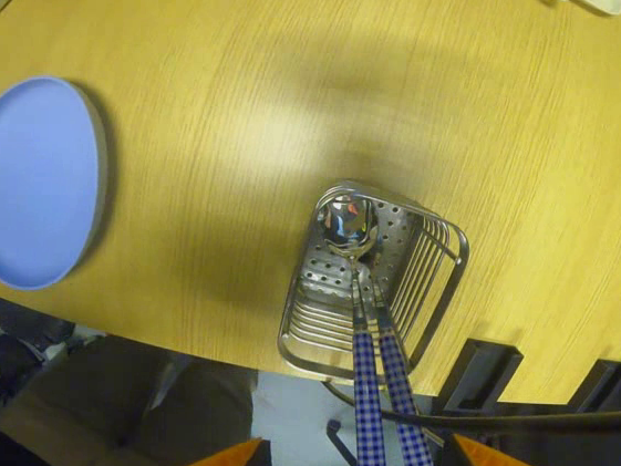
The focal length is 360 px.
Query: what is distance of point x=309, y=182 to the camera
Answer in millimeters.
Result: Around 258 millimeters.
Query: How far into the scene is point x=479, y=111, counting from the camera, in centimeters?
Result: It's roughly 23.5 centimeters from the lens.
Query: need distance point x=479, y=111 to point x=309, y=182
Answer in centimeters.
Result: They're about 13.9 centimeters apart.
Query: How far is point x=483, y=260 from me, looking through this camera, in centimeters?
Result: About 26.0 centimeters.
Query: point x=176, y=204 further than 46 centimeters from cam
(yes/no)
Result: no
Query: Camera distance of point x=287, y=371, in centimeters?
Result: It's roughly 29.7 centimeters from the lens.
